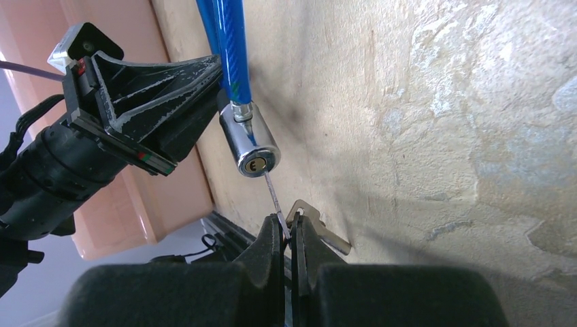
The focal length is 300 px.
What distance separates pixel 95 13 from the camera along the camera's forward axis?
0.428 meters

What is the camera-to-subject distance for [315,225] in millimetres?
158

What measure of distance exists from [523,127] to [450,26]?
1.34 inches

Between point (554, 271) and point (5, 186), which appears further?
point (5, 186)

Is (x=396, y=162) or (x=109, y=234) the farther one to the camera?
(x=109, y=234)

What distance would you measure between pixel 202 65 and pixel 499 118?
0.585 ft

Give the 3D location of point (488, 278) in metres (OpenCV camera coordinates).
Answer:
(0.064, 0.037, 0.097)

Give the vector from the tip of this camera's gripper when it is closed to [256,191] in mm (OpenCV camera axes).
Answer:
(-34, -3, 141)

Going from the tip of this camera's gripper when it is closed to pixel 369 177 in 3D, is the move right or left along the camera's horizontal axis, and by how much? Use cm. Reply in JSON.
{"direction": "right", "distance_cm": 3.6}

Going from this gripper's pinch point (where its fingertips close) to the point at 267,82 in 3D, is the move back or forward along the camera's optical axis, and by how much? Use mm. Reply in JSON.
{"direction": "forward", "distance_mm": 47}

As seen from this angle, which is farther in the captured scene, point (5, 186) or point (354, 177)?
point (5, 186)

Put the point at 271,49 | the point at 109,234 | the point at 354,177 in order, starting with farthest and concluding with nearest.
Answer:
the point at 109,234, the point at 271,49, the point at 354,177

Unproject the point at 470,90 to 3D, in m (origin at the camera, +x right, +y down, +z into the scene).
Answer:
(0.050, -0.022, 0.084)

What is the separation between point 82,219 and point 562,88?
52.3cm

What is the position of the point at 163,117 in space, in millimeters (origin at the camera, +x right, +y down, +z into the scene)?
(-86, -33, 194)

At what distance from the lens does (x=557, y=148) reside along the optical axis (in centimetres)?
7.0

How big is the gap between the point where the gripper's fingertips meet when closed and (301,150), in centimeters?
5.2

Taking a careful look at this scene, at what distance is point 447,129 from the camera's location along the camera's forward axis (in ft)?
0.307

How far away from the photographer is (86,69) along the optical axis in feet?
0.723

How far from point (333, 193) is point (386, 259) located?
1.73 inches

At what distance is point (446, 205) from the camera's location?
0.102 meters

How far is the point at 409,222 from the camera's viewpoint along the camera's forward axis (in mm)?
121

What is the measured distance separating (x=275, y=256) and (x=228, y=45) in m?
0.095

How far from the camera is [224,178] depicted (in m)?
0.401

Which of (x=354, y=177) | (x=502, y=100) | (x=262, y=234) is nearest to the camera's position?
(x=502, y=100)

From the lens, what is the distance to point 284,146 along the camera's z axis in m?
0.202

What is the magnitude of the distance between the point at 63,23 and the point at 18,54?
0.236ft
